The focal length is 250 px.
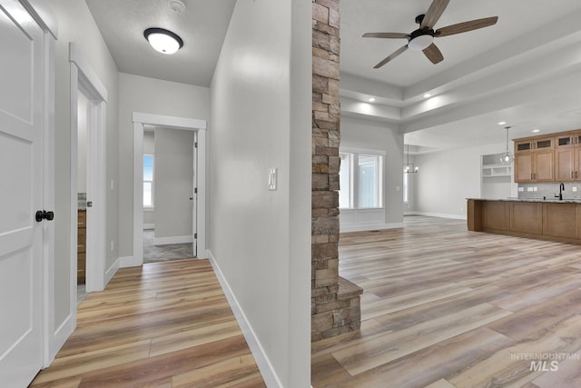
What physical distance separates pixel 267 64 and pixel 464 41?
3787mm

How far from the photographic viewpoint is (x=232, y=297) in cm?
227

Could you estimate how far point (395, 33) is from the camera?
3268mm

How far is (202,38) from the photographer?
2.74 metres

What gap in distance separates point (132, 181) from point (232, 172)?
2131 millimetres

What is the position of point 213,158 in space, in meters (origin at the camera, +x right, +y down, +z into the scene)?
(-1.07, -0.49, 3.48)

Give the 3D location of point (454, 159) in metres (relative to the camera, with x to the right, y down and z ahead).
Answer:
(6.51, -1.37, 9.94)

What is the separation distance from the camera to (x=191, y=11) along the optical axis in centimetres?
233

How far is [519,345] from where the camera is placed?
1681 mm

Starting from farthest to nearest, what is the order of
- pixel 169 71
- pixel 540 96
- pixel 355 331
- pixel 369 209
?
pixel 369 209 → pixel 540 96 → pixel 169 71 → pixel 355 331

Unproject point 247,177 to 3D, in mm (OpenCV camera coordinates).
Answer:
(-314, -119, 1819)

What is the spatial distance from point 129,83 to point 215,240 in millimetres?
2536

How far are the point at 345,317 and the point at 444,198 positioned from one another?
1043 centimetres

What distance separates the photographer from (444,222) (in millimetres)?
8656

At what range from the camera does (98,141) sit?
269 cm

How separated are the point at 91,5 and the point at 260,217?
255 cm

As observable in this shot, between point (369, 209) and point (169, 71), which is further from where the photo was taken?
point (369, 209)

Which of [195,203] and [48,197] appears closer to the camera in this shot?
[48,197]

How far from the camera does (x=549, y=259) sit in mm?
3879

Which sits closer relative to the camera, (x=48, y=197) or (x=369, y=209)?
(x=48, y=197)

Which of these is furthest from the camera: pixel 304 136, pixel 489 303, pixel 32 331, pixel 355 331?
pixel 489 303

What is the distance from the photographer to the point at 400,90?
215 inches

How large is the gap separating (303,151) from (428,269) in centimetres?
306
